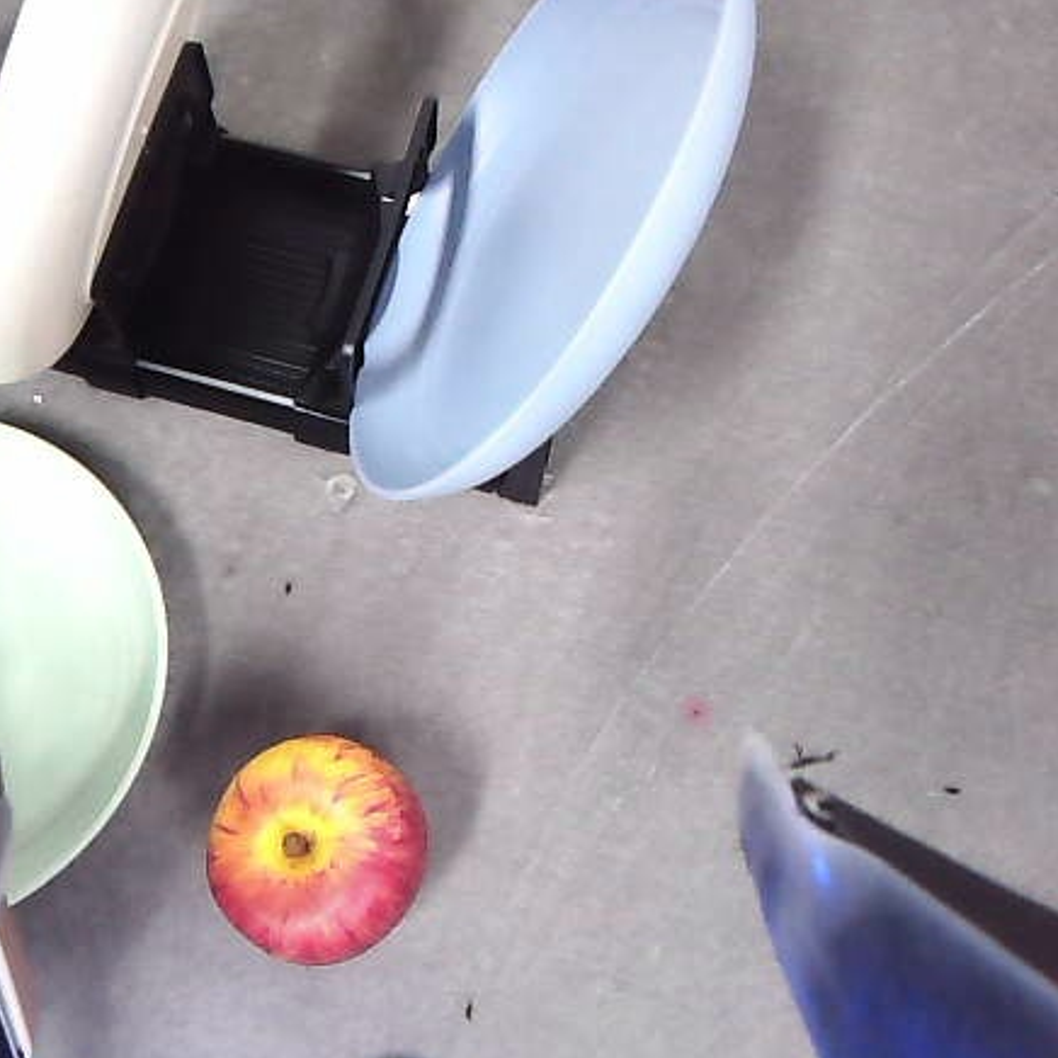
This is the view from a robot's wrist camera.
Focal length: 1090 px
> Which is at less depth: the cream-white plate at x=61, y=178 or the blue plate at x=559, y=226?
the cream-white plate
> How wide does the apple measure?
about 0.068 m
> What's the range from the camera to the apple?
about 0.337 m
